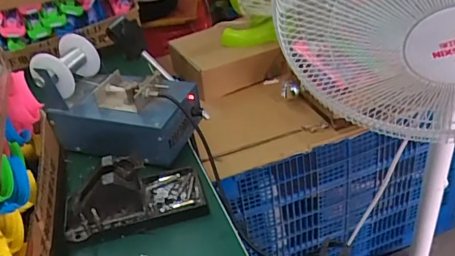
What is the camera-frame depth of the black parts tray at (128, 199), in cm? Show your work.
Opposite edges: (64, 216), (202, 188)
True size parallel to the image plane ≈ 16.2 cm
Size in pixels = √((202 - 64)² + (216 - 188)²) = 141 px
Focal length ≈ 440 px
Distance = focal length · true size / size in pixels = 440 · 16.2 / 141 = 50.6 cm
